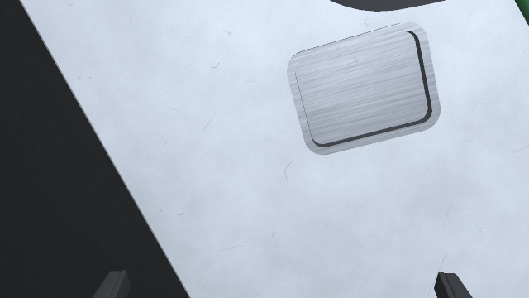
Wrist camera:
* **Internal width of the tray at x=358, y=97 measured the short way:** 50 mm
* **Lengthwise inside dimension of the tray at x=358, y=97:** 66 mm
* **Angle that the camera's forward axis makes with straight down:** 15 deg
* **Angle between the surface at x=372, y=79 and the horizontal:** 0 deg
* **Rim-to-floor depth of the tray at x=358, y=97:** 8 mm
